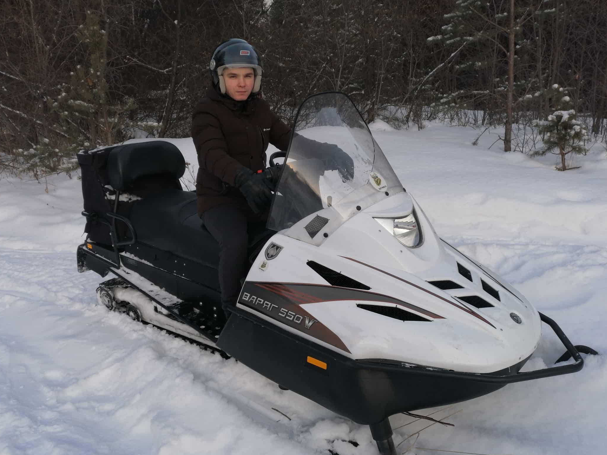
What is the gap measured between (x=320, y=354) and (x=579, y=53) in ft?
32.7

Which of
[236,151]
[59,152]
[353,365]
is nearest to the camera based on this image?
[353,365]

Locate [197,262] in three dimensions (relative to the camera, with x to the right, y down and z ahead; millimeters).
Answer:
(-594, 198, 2719)

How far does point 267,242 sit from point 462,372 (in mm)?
966

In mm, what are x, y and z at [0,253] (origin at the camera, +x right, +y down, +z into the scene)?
(-2884, 246, 4584)

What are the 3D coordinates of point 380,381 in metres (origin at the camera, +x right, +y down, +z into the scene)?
(0.29, 0.58, 1.82)

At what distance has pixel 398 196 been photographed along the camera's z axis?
224 centimetres

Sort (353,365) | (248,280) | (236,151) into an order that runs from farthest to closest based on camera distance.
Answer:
(236,151) > (248,280) > (353,365)

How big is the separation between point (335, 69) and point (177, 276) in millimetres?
8266

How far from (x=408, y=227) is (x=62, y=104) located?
256 inches

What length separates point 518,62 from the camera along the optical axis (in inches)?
416

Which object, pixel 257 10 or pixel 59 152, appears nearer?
pixel 59 152

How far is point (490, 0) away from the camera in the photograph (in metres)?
11.1

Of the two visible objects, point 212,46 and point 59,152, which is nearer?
point 59,152

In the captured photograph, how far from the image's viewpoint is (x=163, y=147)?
327 centimetres

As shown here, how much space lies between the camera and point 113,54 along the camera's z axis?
867 centimetres

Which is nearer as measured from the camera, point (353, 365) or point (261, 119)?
point (353, 365)

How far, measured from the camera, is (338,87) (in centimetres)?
998

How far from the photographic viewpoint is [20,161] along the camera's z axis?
7095mm

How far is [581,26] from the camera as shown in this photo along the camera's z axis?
28.8 ft

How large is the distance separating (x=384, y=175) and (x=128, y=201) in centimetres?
177

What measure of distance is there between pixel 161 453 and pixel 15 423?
2.49 feet

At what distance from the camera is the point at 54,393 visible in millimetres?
2511
